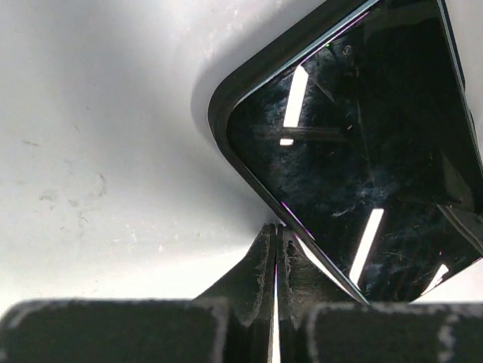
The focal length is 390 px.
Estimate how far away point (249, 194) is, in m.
0.135
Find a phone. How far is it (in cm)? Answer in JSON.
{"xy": [345, 121], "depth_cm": 11.8}
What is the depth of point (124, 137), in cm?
10.8
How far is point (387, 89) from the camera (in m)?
0.116
